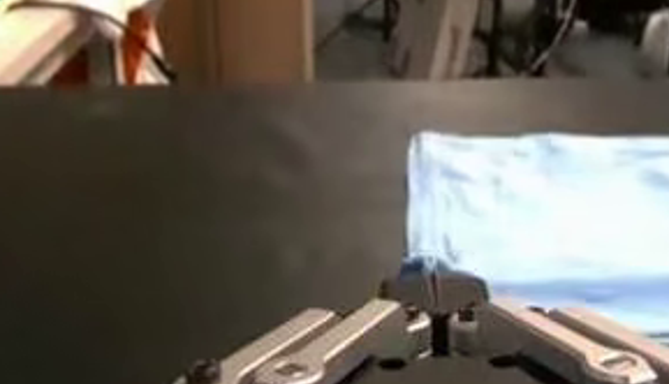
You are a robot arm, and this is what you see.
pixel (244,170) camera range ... 17.1 inches
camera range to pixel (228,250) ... 14.2 inches
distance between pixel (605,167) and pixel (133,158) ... 10.6 inches
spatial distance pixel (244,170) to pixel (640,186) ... 8.6 inches
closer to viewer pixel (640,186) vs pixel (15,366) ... pixel (15,366)
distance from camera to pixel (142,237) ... 14.6 inches
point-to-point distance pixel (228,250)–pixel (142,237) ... 1.7 inches
